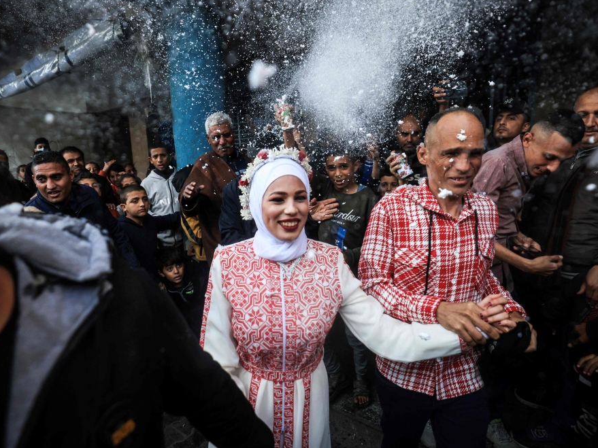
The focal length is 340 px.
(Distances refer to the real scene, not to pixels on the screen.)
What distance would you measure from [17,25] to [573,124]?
671cm

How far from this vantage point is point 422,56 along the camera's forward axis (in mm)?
4998

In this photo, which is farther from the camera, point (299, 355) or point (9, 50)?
point (9, 50)

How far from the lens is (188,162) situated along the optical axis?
5.15m

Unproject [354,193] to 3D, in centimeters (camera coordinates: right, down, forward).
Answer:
(52, -28, 315)

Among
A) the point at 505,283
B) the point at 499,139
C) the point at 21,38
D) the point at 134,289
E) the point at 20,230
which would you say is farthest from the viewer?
the point at 21,38

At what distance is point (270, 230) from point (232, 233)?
1.26m

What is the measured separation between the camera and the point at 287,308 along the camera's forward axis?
151 centimetres

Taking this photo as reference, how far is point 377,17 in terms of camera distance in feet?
16.1

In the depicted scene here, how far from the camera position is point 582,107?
2.58m

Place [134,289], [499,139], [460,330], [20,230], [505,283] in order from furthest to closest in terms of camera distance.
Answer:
[499,139] > [505,283] > [460,330] > [134,289] > [20,230]

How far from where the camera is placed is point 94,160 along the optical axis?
393 inches

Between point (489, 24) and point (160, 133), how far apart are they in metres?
5.35

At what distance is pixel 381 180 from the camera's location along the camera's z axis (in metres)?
3.67

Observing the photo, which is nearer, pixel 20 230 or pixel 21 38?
pixel 20 230

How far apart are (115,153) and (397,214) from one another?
1027 centimetres

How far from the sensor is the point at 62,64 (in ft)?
18.4

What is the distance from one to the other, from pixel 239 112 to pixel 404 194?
5628 mm

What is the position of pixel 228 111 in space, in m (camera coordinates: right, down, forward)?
(-1.20, -1.93, 5.86)

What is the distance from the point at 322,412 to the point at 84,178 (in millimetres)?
3778

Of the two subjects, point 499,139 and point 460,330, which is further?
point 499,139

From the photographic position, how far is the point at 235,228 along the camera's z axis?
2.77 metres

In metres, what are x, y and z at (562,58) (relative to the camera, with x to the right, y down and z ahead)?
(3.73, -2.34, 4.82)
